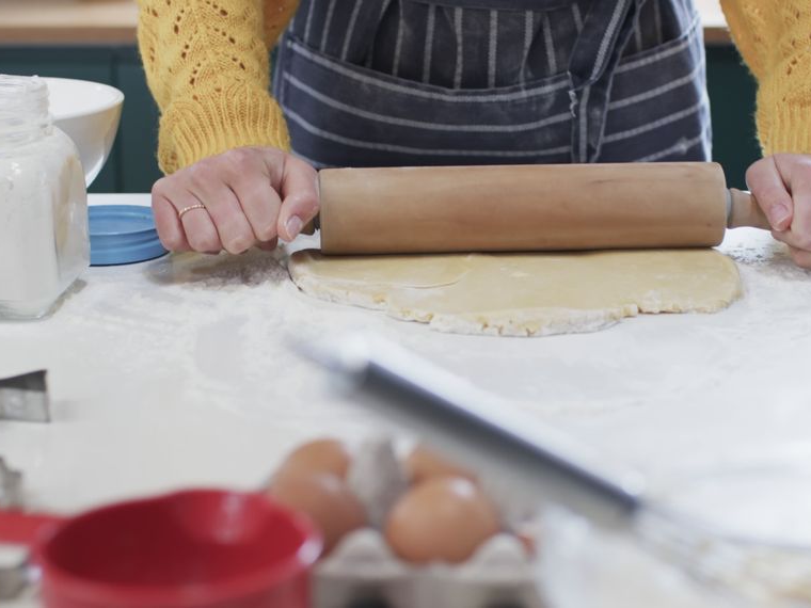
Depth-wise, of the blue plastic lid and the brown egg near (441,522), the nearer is the brown egg.
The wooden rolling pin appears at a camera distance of 1150 millimeters.
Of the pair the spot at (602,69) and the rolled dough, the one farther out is the spot at (602,69).
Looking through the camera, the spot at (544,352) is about 1013 millimeters away.
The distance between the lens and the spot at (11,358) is 1000 millimeters.
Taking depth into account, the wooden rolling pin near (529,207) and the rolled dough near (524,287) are 71 millimeters apart.
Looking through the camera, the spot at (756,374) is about 982 millimeters away.
